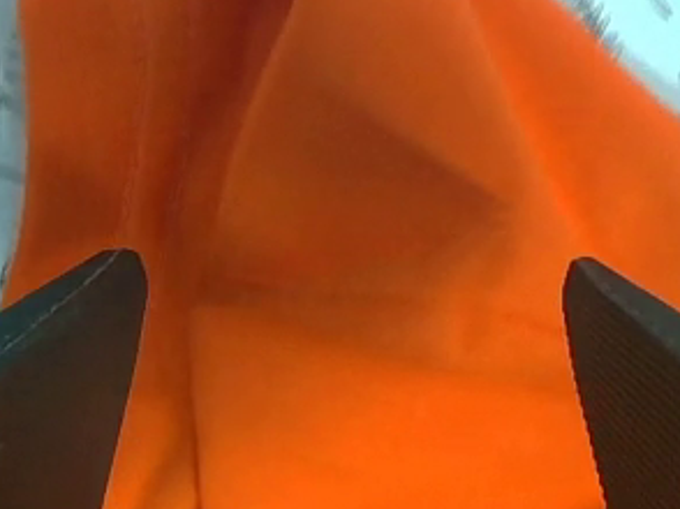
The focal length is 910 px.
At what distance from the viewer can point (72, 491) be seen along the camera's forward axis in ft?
0.40

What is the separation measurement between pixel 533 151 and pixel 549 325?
38 mm

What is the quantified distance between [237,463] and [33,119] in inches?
3.14

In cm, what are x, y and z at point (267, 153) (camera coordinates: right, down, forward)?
(-1.2, -1.7, 15.5)

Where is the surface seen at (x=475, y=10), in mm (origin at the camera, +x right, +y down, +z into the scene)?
(24, -44, 159)

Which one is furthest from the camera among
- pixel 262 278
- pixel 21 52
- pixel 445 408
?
pixel 445 408

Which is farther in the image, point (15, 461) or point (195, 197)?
point (195, 197)

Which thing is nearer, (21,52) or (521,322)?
(21,52)

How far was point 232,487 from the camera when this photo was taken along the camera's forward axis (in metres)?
0.19

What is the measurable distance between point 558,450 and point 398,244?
71 millimetres

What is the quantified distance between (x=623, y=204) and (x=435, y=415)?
0.06 meters

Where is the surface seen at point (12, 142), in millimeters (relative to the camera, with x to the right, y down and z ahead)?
(-55, -19, 151)

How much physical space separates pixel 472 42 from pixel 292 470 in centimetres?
9.3

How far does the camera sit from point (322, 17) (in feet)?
0.47

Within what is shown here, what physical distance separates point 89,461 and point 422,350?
7.6 centimetres

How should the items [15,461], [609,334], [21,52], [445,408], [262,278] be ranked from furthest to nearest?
[445,408] > [262,278] > [21,52] > [609,334] > [15,461]

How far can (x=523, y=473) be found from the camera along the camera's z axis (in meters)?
0.21

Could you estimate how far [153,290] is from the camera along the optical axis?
0.544 ft

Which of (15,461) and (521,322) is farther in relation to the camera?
(521,322)

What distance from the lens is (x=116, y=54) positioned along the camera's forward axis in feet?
0.47

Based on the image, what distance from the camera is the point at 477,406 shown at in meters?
0.19

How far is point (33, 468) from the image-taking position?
0.11 metres

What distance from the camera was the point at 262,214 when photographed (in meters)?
0.16
